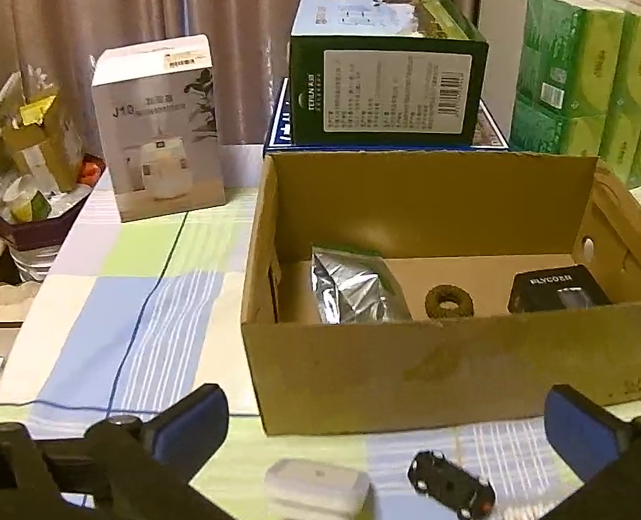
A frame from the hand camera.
Question: Could you estimate how far the spot at x=44, y=482 is from the camera? Reply in plain English.
Answer: The depth of the spot at x=44, y=482 is 7.2 cm.

Question: Could you estimate how far the spot at x=597, y=319 is from the camera? Reply in plain English.
Answer: The depth of the spot at x=597, y=319 is 32.0 cm.

Question: Could you estimate how far the spot at x=421, y=284 is from the camera? Reply in plain English.
Answer: The depth of the spot at x=421, y=284 is 52.4 cm.

Question: Could you estimate how far the spot at x=291, y=61 is from the camera? Reply in plain English.
Answer: The depth of the spot at x=291, y=61 is 50.7 cm.

Question: Could you estimate how far the spot at x=473, y=141 is from the camera? Reply in plain English.
Answer: The depth of the spot at x=473, y=141 is 58.1 cm.

